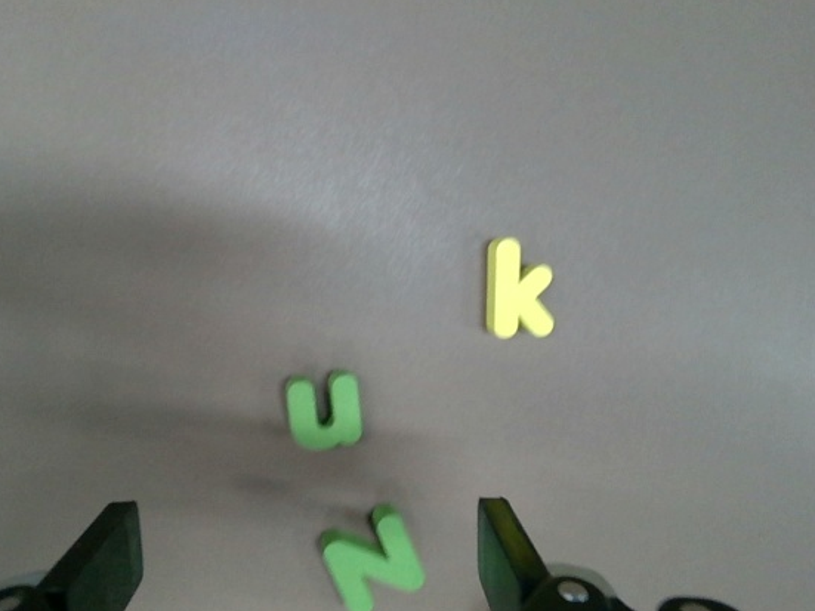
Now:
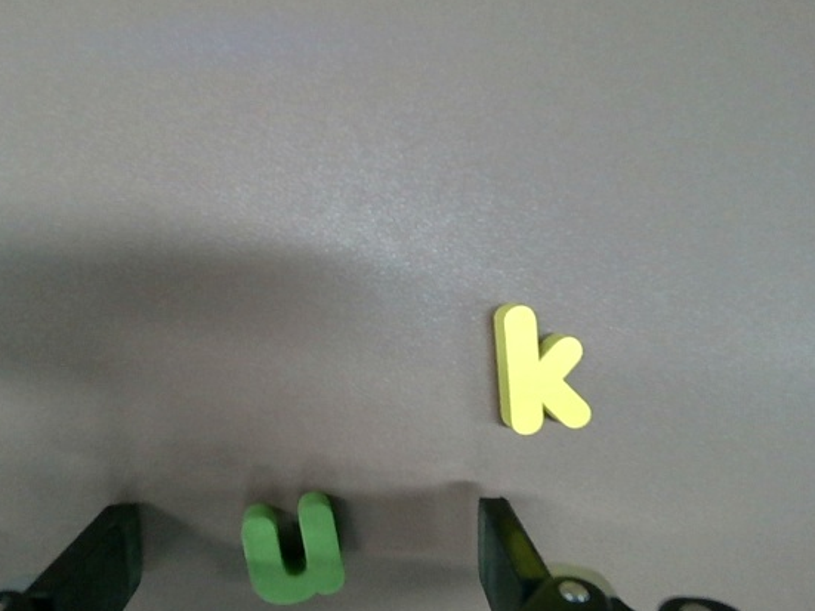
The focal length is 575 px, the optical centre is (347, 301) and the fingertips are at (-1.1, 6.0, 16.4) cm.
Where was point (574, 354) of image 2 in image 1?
[546, 279]
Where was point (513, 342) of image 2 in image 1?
[501, 268]
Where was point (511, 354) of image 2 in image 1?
[498, 277]
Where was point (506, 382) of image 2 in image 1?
[492, 298]
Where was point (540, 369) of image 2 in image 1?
[519, 289]
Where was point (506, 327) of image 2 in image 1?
[497, 256]
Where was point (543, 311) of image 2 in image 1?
[525, 246]
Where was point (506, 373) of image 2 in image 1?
[493, 291]
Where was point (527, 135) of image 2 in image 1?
[525, 109]
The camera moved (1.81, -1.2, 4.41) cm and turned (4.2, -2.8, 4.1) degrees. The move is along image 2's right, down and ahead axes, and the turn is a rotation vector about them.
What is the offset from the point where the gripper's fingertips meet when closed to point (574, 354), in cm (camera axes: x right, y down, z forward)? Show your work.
In image 1: (546, 279)
Lens distortion: small
With the camera's turn undone = (546, 279) rotated by (-4.2, 2.8, -4.1) degrees = (577, 306)
Parallax in y = 306 − 354 = -48 px
Pixels from centre = 306 − 301 = 5 px
Depth = (focal length × move down − pixels from centre × move ahead) / parallax = (575 × (-1.2) − 5 × 4.41) / (-48) = (-690 − 22.05) / (-48) = -712.05 / (-48) = 14.8 cm
Right of the camera = (x − centre x) × depth / focal length = (574 − 347) × 14.8 / 575 = 5.8 cm
Down from the camera = (y − centre y) × depth / focal length = (354 − 301) × 14.8 / 575 = 1.4 cm
From the fingertips = (right, down, depth) − fingertips = (5.8, 1.4, 14.8) − (-1.1, 6.0, 16.4) = (6.9, -4.6, -1.6) cm
Between the fingers? no
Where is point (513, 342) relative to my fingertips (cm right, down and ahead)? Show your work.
In image 1: (501, 268)
Lens distortion: small
With the camera's turn undone = (501, 268) rotated by (-4.2, 2.8, -4.1) degrees = (530, 298)
Parallax in y = 298 − 342 = -44 px
Pixels from centre = 298 − 301 = -3 px
Depth = (focal length × move down − pixels from centre × move ahead) / parallax = (575 × (-1.2) − (-3) × 4.41) / (-44) = (-690 − (-13.23)) / (-44) = -676.77 / (-44) = 15.4 cm
Right of the camera = (x − centre x) × depth / focal length = (513 − 347) × 15.4 / 575 = 4.4 cm
Down from the camera = (y − centre y) × depth / focal length = (342 − 301) × 15.4 / 575 = 1.1 cm
From the fingertips = (right, down, depth) − fingertips = (4.4, 1.1, 15.4) − (-1.1, 6.0, 16.4) = (5.5, -4.9, -1.0) cm
Between the fingers? no
